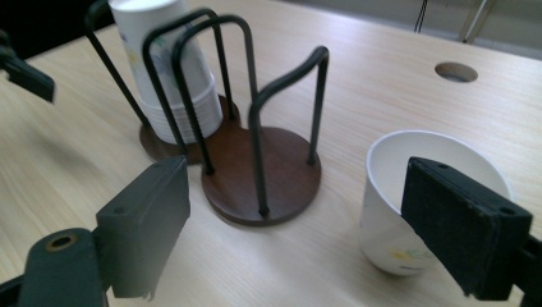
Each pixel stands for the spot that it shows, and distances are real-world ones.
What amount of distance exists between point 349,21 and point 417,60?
0.500ft

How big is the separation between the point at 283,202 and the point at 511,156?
0.220m

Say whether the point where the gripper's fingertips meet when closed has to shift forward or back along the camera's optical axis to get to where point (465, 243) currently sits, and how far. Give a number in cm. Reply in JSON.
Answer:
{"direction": "back", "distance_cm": 4.4}

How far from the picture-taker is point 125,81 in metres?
0.383

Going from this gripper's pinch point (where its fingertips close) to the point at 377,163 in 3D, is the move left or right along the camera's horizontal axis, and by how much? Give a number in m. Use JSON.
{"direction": "right", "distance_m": 0.061}

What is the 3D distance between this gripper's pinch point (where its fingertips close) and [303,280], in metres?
0.116

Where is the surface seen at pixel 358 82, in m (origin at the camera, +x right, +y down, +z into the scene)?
(0.111, -0.089, 0.348)

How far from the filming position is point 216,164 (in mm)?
255

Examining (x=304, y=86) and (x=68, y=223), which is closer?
(x=68, y=223)

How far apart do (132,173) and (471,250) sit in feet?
0.892

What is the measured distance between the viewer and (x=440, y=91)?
0.327 metres

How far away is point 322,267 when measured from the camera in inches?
7.77

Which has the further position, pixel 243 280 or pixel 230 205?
pixel 230 205

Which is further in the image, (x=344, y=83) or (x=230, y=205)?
(x=344, y=83)

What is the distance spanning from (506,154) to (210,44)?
0.408m

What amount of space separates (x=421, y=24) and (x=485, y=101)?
3.929ft

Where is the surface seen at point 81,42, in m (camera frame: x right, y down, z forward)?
(-0.326, -0.190, 0.475)

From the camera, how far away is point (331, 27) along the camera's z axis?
1.503 ft

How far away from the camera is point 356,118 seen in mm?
303

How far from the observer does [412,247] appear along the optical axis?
0.481 feet

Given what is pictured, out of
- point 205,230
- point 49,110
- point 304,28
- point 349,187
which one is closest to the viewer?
point 205,230

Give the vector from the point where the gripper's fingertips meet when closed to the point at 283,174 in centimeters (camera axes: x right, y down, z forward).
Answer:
(0.2, 1.2, 13.0)

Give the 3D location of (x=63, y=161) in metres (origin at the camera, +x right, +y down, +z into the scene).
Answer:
(-0.213, 0.009, 0.283)

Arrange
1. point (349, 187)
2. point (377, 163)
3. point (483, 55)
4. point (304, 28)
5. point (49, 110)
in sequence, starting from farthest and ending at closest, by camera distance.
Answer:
point (304, 28)
point (483, 55)
point (49, 110)
point (349, 187)
point (377, 163)

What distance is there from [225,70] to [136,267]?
0.703 ft

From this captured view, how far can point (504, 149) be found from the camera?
26.3cm

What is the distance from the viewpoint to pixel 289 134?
0.901 ft
